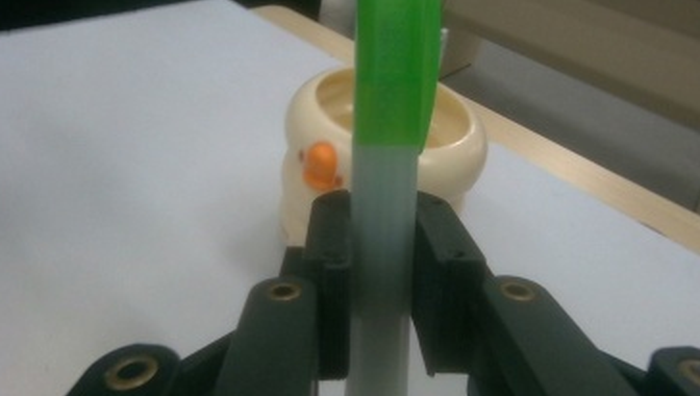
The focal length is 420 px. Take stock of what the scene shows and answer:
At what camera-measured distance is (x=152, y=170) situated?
0.29m

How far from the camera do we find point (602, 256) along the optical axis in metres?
0.30

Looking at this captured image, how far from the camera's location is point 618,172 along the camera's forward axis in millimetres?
1778

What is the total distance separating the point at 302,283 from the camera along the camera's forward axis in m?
0.07

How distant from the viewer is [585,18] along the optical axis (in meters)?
1.42

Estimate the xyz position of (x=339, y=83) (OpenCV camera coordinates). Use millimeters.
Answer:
(-6, -63, 230)

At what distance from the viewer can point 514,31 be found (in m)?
1.58

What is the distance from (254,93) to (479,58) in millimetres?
2307

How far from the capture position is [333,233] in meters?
0.08

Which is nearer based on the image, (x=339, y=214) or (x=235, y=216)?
(x=339, y=214)

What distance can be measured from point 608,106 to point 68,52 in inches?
98.70

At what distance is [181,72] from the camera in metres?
0.39

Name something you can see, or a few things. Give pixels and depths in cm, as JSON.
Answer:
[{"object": "green-tipped stick", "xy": [391, 158], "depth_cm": 8.1}]

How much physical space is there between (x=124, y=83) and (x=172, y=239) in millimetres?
191

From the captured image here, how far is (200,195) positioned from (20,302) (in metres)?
0.11

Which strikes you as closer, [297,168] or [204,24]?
[297,168]

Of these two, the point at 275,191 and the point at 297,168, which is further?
the point at 275,191

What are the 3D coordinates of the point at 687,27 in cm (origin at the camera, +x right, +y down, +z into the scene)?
(101.0, -51.0, 126.7)
